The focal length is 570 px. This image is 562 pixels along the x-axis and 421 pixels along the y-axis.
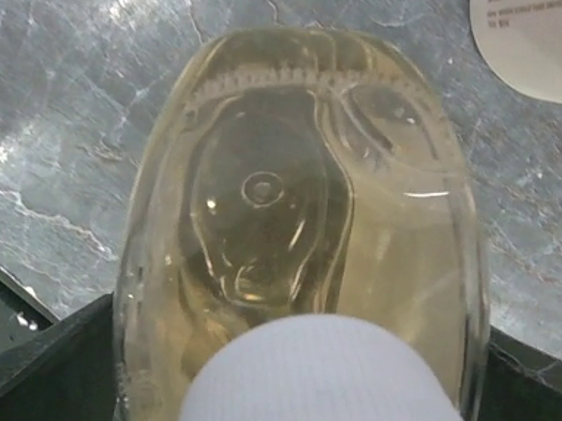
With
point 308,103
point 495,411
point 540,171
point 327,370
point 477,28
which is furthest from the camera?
point 540,171

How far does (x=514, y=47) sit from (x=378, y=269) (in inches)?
4.25

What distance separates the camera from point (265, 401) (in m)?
0.067

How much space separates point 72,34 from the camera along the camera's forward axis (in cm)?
20.1

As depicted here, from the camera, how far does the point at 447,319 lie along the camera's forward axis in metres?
0.112

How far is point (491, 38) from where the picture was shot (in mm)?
194

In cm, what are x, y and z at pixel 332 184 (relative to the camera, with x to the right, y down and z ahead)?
(1.0, -0.5, 11.2)

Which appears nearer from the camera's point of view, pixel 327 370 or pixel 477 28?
pixel 327 370

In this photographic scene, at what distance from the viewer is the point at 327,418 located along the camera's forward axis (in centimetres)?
6.2

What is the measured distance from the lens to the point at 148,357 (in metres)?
0.112

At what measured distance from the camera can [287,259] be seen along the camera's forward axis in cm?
10.9

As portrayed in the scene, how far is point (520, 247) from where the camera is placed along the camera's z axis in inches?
9.10

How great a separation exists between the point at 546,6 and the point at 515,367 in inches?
4.06

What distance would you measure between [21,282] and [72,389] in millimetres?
130

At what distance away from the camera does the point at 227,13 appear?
20.2cm

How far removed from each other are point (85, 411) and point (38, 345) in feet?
0.066

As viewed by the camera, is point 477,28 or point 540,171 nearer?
point 477,28

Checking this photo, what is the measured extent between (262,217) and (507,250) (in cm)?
15.4

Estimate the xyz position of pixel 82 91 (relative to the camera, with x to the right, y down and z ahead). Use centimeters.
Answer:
(-7.1, -4.2, 20.6)

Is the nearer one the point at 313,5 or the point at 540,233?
the point at 313,5

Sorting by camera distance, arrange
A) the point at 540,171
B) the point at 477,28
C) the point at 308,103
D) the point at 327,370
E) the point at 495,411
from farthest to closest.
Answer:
the point at 540,171 > the point at 477,28 > the point at 308,103 > the point at 495,411 > the point at 327,370

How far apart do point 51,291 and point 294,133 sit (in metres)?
0.150

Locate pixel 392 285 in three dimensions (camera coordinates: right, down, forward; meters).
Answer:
(0.021, 0.014, 0.109)
